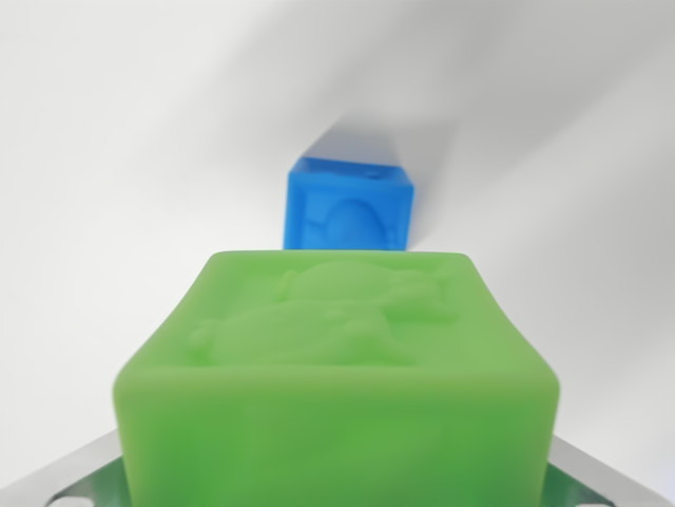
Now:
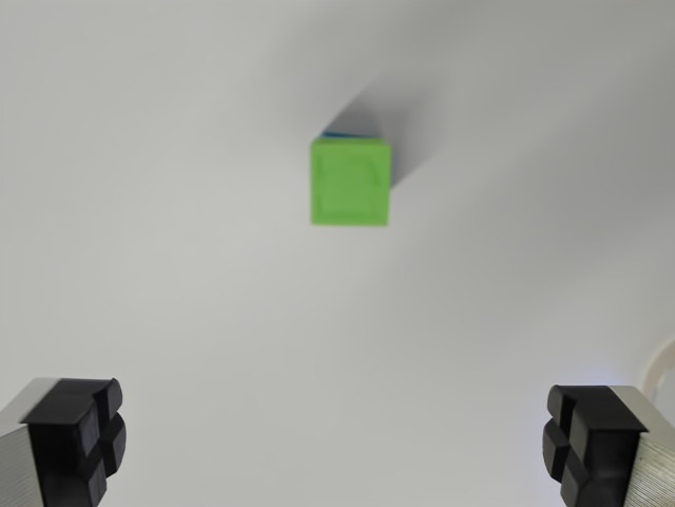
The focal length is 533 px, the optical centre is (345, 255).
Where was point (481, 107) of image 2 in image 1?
[566, 115]
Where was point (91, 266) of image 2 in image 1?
out of view
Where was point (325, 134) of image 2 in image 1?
[305, 161]
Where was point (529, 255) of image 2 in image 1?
[633, 348]
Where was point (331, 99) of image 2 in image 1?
[315, 103]
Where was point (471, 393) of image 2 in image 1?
out of view
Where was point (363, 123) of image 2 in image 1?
[368, 141]
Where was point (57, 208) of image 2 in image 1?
out of view
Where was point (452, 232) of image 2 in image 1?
[512, 314]
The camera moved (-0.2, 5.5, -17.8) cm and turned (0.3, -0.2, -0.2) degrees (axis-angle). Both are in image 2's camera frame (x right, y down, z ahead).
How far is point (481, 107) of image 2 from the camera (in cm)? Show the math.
Match in image 1: (566, 115)
Lens distortion: small
Without the rotation = (566, 115) rotated by (-0.3, 0.2, 0.2) degrees = (568, 119)
Disparity in x = 568 - 481 = 87 px
Pixels from centre = 568 - 345 = 223 px
Depth = (focal length · move right - pixels from centre · move ahead) / disparity = (533 · (-0.2) - 223 · (-17.8)) / 87 = (-106.6 - (-3969.4)) / 87 = 3862.8 / 87 = 44.4 cm
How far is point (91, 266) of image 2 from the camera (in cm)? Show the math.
Match in image 1: out of view, so can't triangulate
Depth by eye ≈ 48.5 cm
